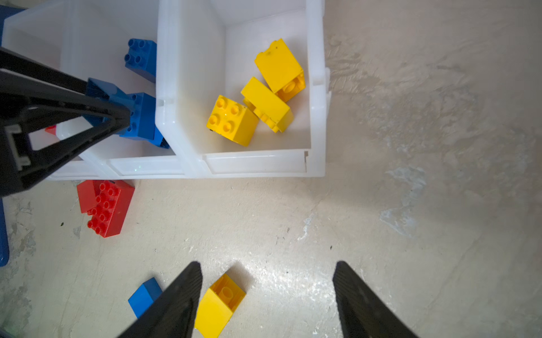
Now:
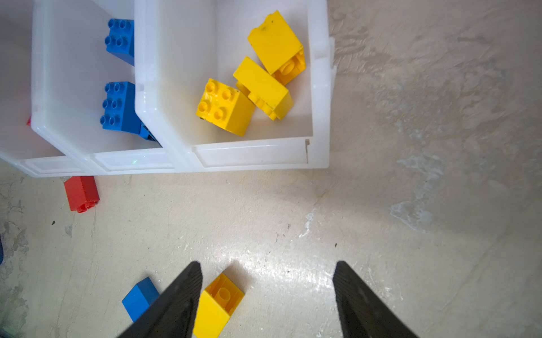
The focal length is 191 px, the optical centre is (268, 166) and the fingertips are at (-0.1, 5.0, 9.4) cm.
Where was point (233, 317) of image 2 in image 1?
[235, 315]
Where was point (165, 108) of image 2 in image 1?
[181, 121]
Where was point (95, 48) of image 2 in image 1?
[114, 63]
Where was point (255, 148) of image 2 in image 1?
[259, 157]
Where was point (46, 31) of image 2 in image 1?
[74, 49]
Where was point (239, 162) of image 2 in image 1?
[244, 170]
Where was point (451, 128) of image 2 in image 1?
[432, 144]
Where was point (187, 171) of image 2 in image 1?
[195, 177]
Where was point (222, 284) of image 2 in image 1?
[225, 283]
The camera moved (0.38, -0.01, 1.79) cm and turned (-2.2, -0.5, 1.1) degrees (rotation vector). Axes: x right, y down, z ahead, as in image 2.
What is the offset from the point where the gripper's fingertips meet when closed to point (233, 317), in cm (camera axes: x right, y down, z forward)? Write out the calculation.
Match in image 1: (235, 315)
Lens distortion: small
Corrected for the turn = (235, 315) rotated by (2.2, 0.5, -1.1) degrees = (240, 304)
Shift in y = 304 - 317 = -13 px
Pixels from centre = 304 - 166 = 138 px
Depth = (focal length * move down - pixels from centre * move ahead) / shift = (191 * (-0.01) - 138 * 1.79) / (-13) = (-1.91 - 247.02) / (-13) = -248.93 / (-13) = 19.1 cm
Right of the camera ~ -3.4 cm
Down from the camera ~ 14.2 cm
From the fingertips = (right, down, depth) - fingertips = (-3.4, 14.2, 19.1) - (-0.1, 5.0, 9.4) = (-3.3, 9.2, 9.7) cm
Between the fingers? no
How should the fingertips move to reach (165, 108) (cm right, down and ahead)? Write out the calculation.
Match in image 1: (181, 121)
Lens distortion: small
Corrected for the turn = (181, 121) rotated by (2.2, 0.5, -1.1) degrees = (181, 115)
Shift in x = 181 - 165 = 16 px
Pixels from centre = 181 - 268 = -87 px
Depth = (focal length * move right - pixels from centre * move ahead) / shift = (191 * 0.38 - (-87) * 1.79) / 16 = (72.58 - (-155.73)) / 16 = 228.31 / 16 = 14.3 cm
Right of the camera ~ -7.7 cm
Down from the camera ~ -4.0 cm
From the fingertips = (right, down, depth) - fingertips = (-7.7, -4.0, 14.3) - (-0.1, 5.0, 9.4) = (-7.6, -9.0, 4.9) cm
Between the fingers? no
